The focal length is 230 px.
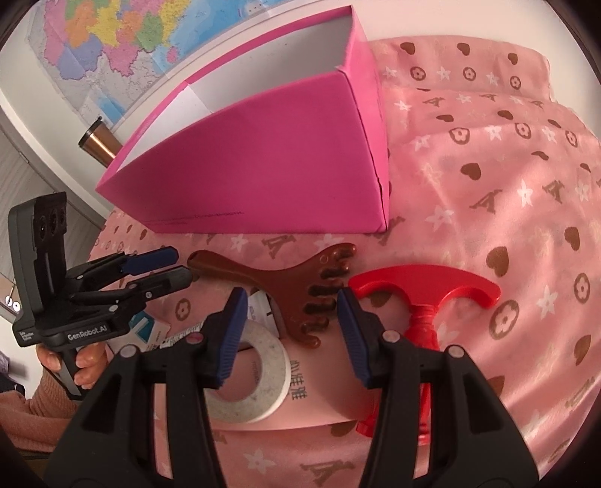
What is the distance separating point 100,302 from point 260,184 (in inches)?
5.47

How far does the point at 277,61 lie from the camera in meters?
0.250

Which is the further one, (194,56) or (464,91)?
(194,56)

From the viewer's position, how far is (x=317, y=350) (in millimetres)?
107

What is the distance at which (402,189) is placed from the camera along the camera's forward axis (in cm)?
14.7

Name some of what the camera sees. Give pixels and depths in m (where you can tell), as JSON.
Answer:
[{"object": "blue-and-white medicine carton", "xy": [146, 326], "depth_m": 0.162}, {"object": "copper-coloured flask", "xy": [97, 145]}, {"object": "white tape roll", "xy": [256, 375]}, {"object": "open pink box", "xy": [263, 169], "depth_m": 0.112}, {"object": "red T-shaped handle", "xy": [424, 293], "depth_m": 0.097}]

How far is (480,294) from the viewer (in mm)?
85

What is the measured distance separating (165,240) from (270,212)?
169 mm

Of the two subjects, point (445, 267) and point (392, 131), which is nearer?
point (445, 267)

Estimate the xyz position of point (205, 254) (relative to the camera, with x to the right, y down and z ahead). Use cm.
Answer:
(-7.1, 1.6, 18.2)

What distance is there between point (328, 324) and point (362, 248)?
0.172ft

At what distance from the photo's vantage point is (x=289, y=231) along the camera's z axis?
6.68 inches

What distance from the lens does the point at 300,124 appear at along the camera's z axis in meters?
0.082

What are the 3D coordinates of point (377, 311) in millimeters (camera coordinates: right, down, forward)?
(47, 41, 114)

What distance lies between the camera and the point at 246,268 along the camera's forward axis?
15.8cm

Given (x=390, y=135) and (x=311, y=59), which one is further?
(x=311, y=59)

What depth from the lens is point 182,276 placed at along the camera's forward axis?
0.162 meters

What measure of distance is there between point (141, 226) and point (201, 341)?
0.313 meters
